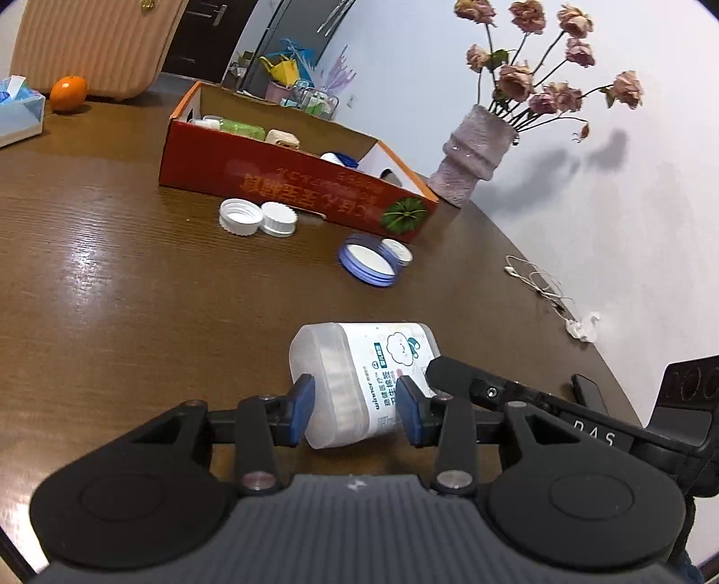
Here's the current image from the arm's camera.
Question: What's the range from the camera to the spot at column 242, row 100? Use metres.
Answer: Approx. 0.409 metres.

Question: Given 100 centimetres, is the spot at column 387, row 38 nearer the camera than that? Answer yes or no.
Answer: No.

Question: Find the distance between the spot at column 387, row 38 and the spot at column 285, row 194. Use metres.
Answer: Approx. 1.806 metres.

